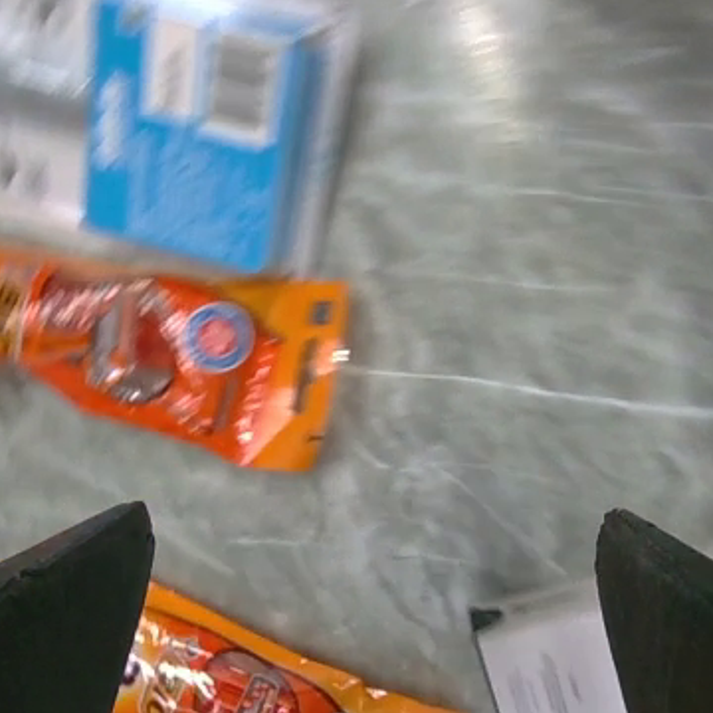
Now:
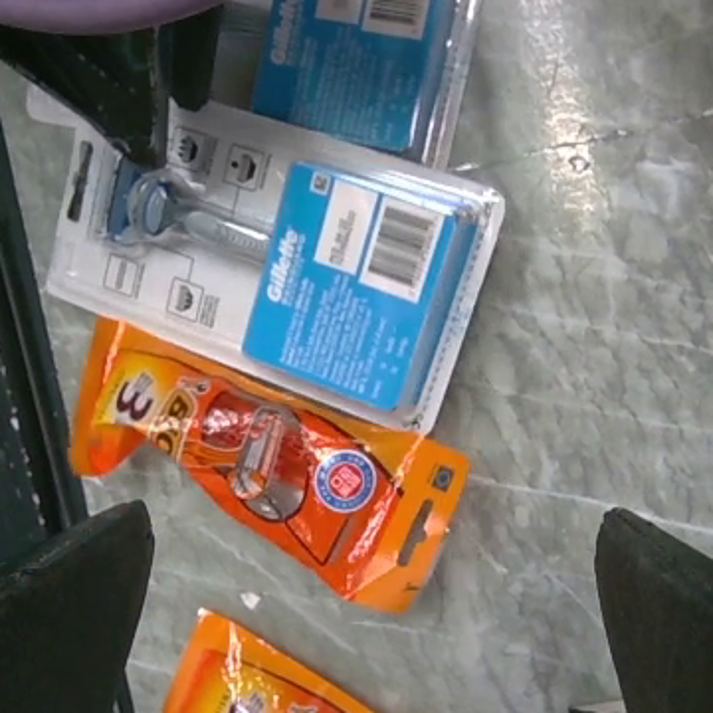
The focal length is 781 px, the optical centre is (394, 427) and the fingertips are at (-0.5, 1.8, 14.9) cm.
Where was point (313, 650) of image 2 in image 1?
[189, 578]
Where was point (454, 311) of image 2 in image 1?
[312, 153]
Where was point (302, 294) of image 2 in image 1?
[136, 153]
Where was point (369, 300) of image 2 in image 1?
[214, 150]
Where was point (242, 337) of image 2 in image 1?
[77, 209]
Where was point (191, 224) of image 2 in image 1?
out of view
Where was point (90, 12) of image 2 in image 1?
out of view
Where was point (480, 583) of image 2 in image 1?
[360, 483]
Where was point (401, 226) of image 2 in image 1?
[236, 62]
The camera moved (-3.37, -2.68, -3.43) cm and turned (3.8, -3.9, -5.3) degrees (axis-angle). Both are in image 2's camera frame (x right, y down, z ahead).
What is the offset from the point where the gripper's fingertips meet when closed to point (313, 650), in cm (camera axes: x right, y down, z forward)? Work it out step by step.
Match in image 1: (189, 578)
Lens distortion: small
Without the rotation = (189, 578) rotated by (-3.8, 3.9, 5.3) degrees = (227, 612)
Shift in x = 227 - 313 = -86 px
Pixels from centre = 227 - 394 = -167 px
Depth = (focal length * move right - pixels from centre * move ahead) / shift = (781 * (-3.37) - (-167) * (-3.43)) / (-86) = (-2631.97 - 572.81) / (-86) = -3204.78 / (-86) = 37.3 cm
Right of the camera = (x - centre x) * depth / focal length = (313 - 394) * 37.3 / 781 = -3.9 cm
Down from the camera = (y - centre y) * depth / focal length = (650 - 427) * 37.3 / 781 = 10.7 cm
From the fingertips = (right, down, depth) - fingertips = (-3.9, 10.7, 37.3) - (-0.5, 1.8, 14.9) = (-3.4, 8.9, 22.4) cm
Is that point where the fingertips would close? no
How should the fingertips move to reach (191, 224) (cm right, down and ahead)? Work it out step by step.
Match in image 1: out of view, so can't triangulate
Depth: about 34.6 cm
Right of the camera = (x - centre x) * depth / focal length = (191 - 394) * 34.6 / 781 = -9.0 cm
Down from the camera = (y - centre y) * depth / focal length = (224 - 427) * 34.6 / 781 = -9.0 cm
From the fingertips = (right, down, depth) - fingertips = (-9.0, -9.0, 34.6) - (-0.5, 1.8, 14.9) = (-8.5, -10.8, 19.7) cm
Is that point where the fingertips would close? no
